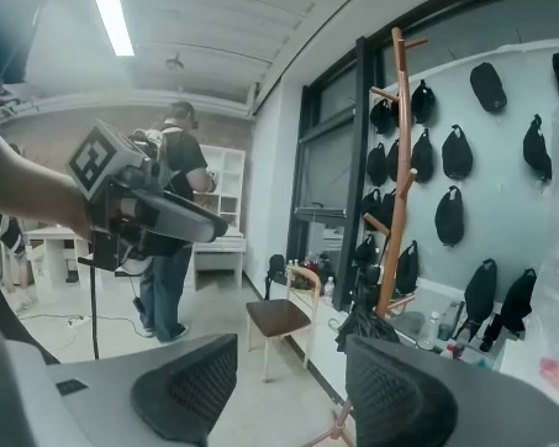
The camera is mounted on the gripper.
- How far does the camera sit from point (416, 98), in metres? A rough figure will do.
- Somewhere near 0.81 metres.
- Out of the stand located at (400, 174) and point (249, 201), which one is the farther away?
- That's point (249, 201).
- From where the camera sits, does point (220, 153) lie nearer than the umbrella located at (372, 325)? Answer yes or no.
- No.
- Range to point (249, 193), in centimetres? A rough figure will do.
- Roughly 274 centimetres from the viewpoint.
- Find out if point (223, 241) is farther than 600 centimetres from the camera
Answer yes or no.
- No.
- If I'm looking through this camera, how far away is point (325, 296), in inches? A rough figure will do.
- Depth: 57 inches.
